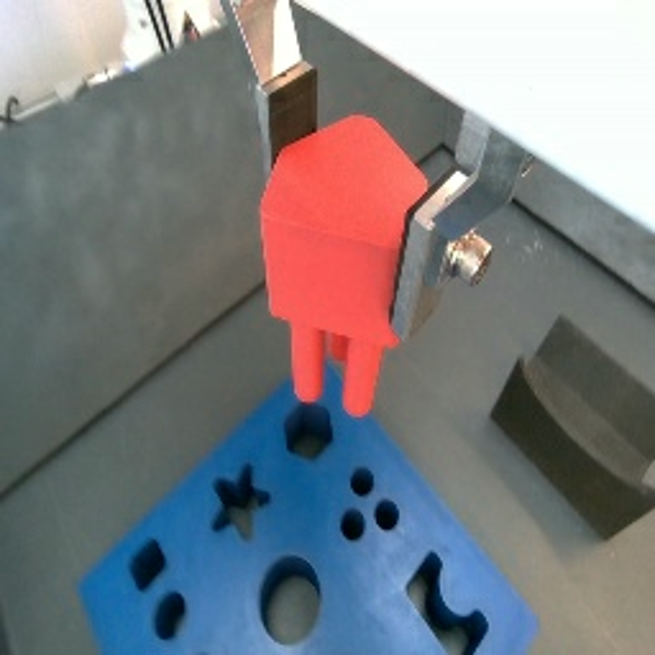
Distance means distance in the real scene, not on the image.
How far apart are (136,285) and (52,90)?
58.2 cm

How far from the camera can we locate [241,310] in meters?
0.457

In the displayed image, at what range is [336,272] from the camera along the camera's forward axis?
0.462 ft

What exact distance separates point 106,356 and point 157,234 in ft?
0.343

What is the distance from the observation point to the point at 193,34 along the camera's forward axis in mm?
520

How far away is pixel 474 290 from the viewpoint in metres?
0.464

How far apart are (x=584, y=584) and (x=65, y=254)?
19.62 inches

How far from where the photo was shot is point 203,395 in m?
0.407

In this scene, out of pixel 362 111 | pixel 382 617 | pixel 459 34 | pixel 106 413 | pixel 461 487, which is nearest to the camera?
pixel 459 34

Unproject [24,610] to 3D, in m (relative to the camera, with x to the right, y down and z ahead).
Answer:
(-0.237, 0.168, 0.319)

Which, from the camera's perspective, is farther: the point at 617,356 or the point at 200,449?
the point at 617,356

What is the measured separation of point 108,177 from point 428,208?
371 millimetres

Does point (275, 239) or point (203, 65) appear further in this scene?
point (203, 65)

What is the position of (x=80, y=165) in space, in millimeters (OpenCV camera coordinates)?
(-223, -116, 370)

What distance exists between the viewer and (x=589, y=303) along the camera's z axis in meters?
0.454

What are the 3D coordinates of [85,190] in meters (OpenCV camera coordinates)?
(-0.220, -0.099, 0.374)

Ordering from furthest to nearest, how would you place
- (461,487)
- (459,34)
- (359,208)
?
(461,487) → (359,208) → (459,34)

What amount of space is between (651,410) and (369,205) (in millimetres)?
370

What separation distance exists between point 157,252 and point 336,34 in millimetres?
291

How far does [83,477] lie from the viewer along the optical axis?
14.51 inches

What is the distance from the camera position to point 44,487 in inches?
14.37

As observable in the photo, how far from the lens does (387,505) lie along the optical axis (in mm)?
311

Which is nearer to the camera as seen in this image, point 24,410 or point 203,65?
point 24,410
